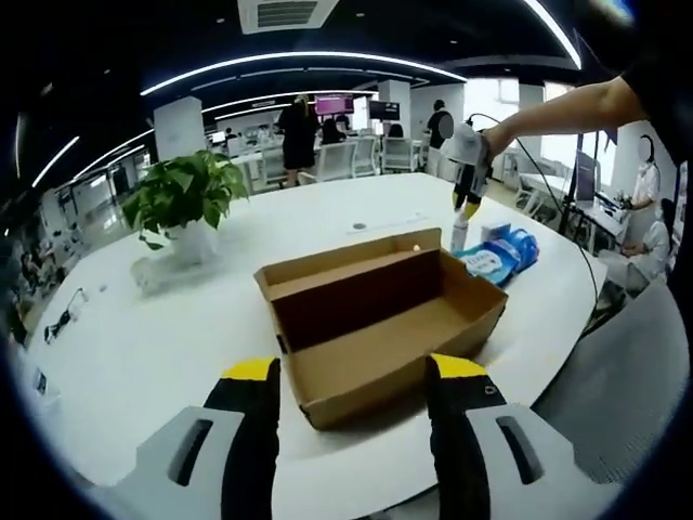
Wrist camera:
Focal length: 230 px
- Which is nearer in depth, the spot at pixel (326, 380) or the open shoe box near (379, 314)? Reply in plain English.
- The spot at pixel (326, 380) is closer to the camera.
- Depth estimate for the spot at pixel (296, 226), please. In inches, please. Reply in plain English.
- I'd say 26.9 in.
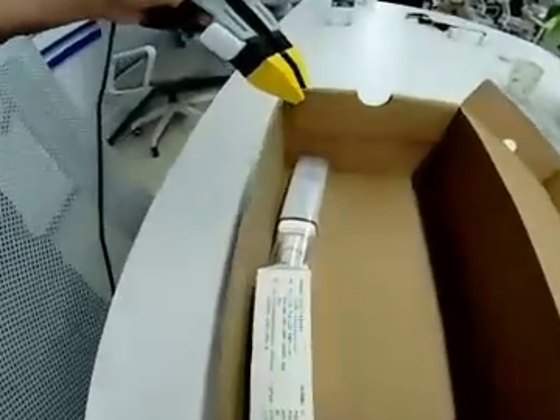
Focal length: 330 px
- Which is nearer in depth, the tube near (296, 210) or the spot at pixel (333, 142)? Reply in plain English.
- The tube near (296, 210) is closer to the camera.
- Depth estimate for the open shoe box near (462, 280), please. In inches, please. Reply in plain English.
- I'd say 8.0 in.
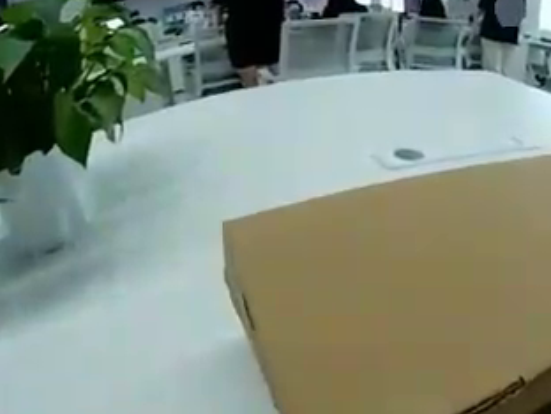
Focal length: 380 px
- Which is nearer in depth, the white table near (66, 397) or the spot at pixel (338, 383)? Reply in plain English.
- The spot at pixel (338, 383) is closer to the camera.
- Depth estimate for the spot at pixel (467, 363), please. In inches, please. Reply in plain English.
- I'd say 4.2 in.
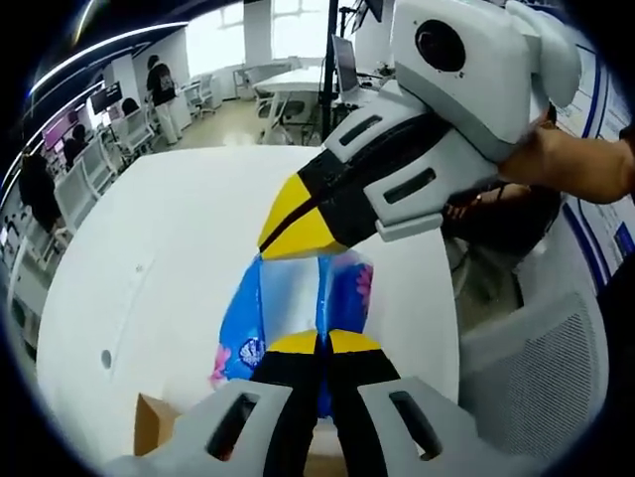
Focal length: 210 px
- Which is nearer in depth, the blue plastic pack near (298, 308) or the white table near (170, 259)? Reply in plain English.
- The blue plastic pack is closer to the camera.
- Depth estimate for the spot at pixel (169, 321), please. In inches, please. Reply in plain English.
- I'd say 9.8 in.
